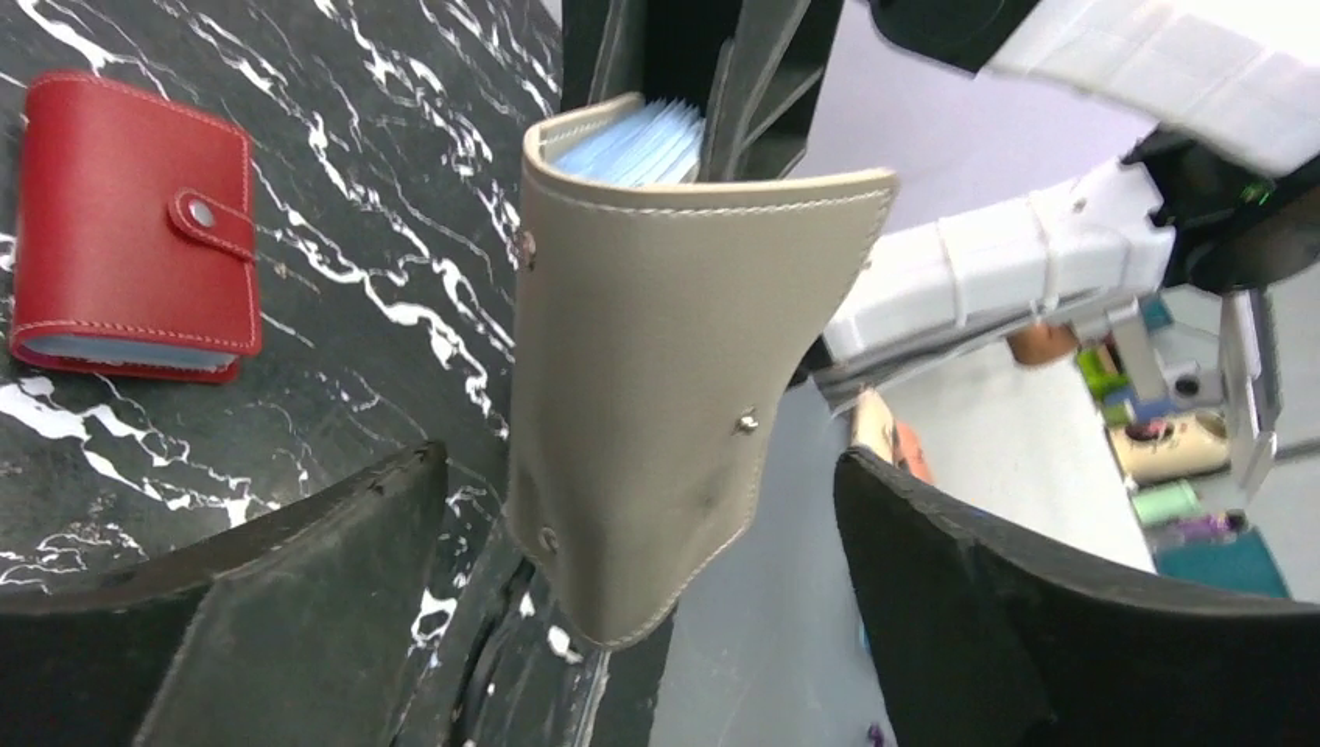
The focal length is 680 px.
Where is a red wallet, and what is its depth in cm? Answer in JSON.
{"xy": [134, 256], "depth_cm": 23.4}
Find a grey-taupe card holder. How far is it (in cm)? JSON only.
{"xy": [685, 279], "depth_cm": 10.4}
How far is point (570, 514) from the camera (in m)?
0.136
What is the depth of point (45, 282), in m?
0.216
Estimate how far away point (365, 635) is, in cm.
10.8
